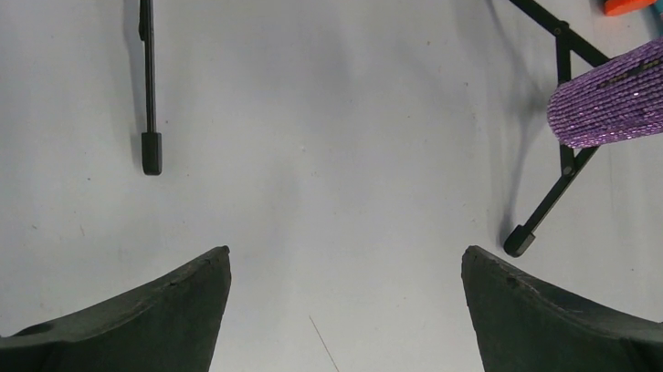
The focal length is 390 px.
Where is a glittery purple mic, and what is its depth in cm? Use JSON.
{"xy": [619, 104], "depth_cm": 17.0}
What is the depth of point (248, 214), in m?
0.220
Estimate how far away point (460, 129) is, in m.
0.268
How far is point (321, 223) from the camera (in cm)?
23.5
